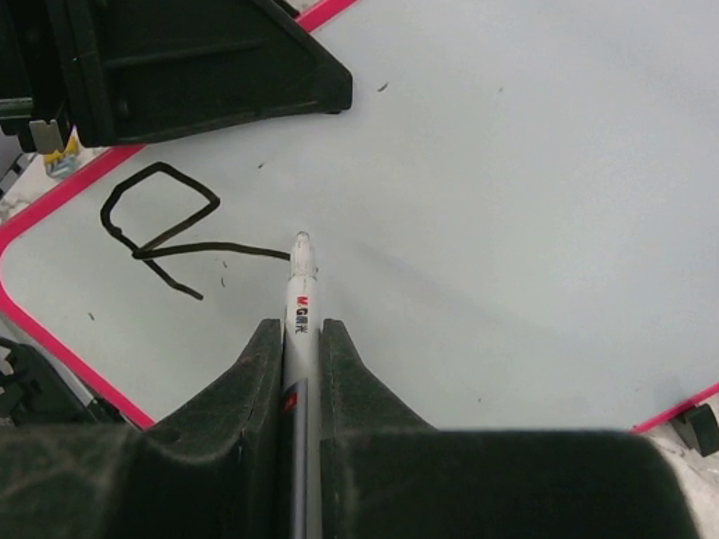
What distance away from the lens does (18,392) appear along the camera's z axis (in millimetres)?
421

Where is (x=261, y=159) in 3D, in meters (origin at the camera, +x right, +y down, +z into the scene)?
(-0.033, -0.037, 0.182)

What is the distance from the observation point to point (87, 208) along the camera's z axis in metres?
0.178

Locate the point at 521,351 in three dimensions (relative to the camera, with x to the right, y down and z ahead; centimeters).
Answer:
(7.4, 3.8, 25.5)

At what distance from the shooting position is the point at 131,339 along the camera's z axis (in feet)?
0.663

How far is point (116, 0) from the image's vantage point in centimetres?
13.6

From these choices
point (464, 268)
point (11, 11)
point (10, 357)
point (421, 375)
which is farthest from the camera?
point (10, 357)

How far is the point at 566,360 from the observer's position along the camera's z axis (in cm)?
26.5

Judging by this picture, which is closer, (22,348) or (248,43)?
(248,43)

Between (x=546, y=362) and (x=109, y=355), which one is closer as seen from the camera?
(x=109, y=355)

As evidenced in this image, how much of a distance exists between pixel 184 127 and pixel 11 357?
37.9cm

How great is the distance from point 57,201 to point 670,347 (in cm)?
28.3

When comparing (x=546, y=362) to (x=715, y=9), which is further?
(x=546, y=362)

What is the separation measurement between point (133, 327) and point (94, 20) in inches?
4.35

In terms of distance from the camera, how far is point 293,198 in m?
0.191

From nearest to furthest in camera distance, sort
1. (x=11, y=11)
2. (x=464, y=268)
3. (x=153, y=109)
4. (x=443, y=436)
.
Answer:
1. (x=443, y=436)
2. (x=11, y=11)
3. (x=153, y=109)
4. (x=464, y=268)

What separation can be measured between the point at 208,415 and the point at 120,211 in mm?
119

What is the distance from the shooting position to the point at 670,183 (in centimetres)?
22.6

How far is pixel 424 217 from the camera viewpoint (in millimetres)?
207

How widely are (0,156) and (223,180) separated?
1.544ft

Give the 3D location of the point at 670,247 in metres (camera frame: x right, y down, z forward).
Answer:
(0.136, -0.010, 0.244)

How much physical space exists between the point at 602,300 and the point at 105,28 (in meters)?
0.222

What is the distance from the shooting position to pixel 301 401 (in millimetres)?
115
